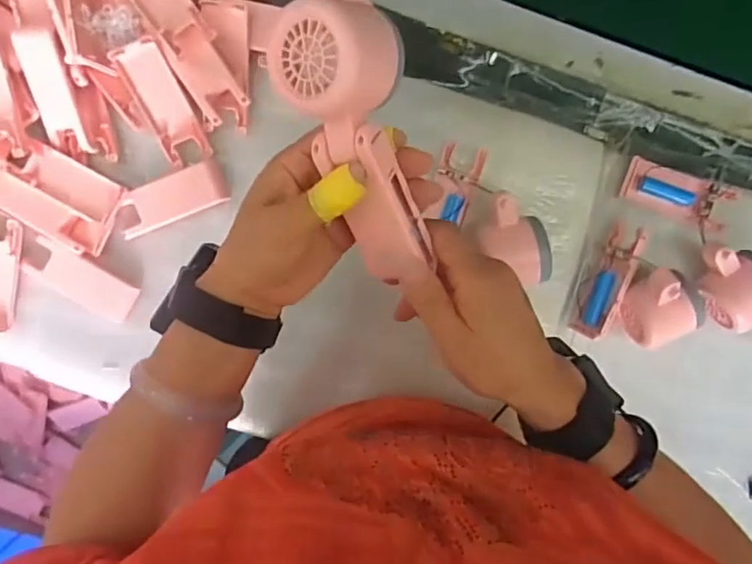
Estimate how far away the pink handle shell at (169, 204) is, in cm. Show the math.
Edge pixels: (123, 234), (229, 191)
True span ~ 10.2 cm
Span in pixels = sqrt((229 - 123)**2 + (234 - 191)**2) = 114 px
Focal length ~ 580 px
Distance = focal length * true span / span in pixels = 580 * 10.2 / 114 = 51.9 cm
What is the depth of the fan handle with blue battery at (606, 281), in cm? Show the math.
Edge pixels: (639, 228), (589, 338)
True span ~ 10.8 cm
Span in pixels = sqrt((639 - 589)**2 + (338 - 228)**2) = 121 px
Distance = focal length * true span / span in pixels = 580 * 10.8 / 121 = 51.8 cm
